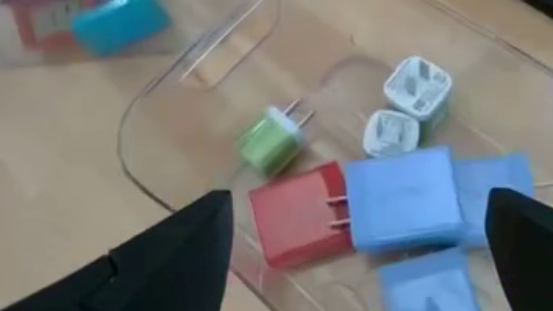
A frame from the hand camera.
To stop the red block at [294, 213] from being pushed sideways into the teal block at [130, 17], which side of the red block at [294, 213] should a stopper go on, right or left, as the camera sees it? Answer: left
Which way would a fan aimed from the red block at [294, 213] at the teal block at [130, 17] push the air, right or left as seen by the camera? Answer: left
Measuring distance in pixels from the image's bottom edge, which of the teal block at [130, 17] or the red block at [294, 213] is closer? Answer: the red block
